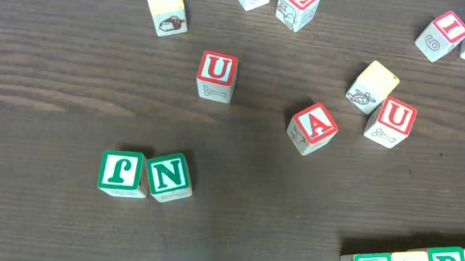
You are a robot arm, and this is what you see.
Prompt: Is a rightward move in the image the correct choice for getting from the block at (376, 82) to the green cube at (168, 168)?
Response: No

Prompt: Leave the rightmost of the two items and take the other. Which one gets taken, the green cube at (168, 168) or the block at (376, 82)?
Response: The green cube

